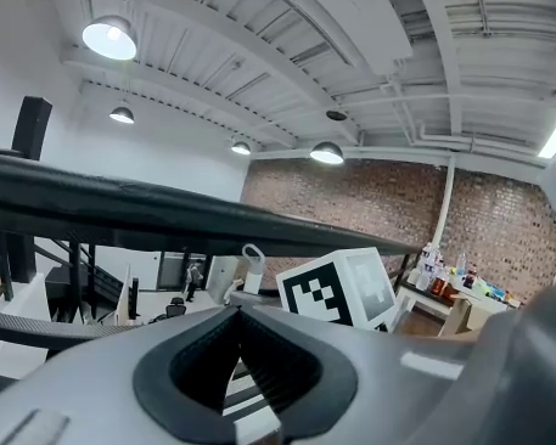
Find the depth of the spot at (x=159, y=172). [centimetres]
The camera is 418.7 cm from the spot at (x=159, y=172).
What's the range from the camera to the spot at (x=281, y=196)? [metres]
It's about 5.053 m away.
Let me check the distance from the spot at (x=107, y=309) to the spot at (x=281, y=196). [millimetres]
Roughly 5365 mm.
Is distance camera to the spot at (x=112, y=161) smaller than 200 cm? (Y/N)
N
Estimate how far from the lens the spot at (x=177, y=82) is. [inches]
Around 101.9 in.
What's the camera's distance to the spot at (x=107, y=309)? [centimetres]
That's 291.0 cm.
